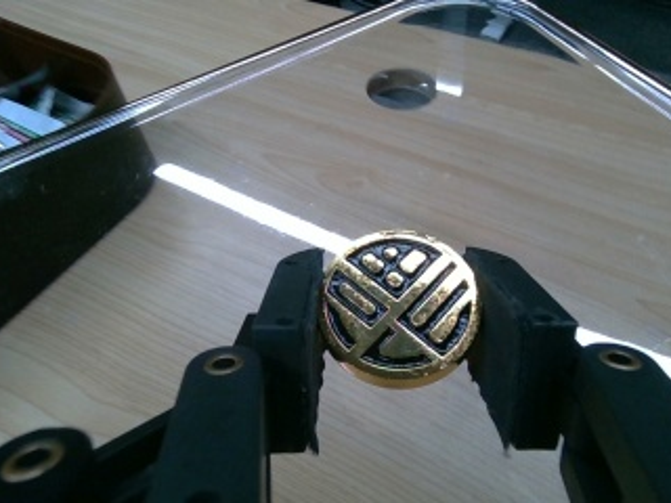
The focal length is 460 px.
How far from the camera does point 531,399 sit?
72 millimetres

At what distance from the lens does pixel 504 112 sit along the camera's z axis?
0.299 metres

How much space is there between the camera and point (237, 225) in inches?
9.98

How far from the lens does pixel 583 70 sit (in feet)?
1.058

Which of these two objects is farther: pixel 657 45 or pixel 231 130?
pixel 657 45

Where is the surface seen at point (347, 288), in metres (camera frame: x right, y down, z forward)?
(0.002, 0.007, 0.091)

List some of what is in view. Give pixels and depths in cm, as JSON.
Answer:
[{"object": "lid", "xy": [579, 147], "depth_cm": 27.5}, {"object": "box", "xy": [24, 210], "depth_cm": 20.9}]

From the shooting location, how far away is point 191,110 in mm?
317

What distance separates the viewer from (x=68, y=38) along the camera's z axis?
1.261ft

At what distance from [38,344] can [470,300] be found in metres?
0.212

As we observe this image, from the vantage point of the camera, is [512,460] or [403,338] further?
[512,460]

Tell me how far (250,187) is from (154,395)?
0.125m

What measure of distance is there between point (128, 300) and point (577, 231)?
233 mm

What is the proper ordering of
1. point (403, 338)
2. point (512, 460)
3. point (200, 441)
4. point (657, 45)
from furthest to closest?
1. point (657, 45)
2. point (512, 460)
3. point (403, 338)
4. point (200, 441)

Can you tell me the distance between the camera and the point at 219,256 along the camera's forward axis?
9.49 inches

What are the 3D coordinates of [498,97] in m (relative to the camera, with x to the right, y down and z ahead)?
(0.112, -0.106, 0.308)

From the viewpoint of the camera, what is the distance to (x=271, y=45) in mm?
363

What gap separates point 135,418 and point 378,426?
102 millimetres
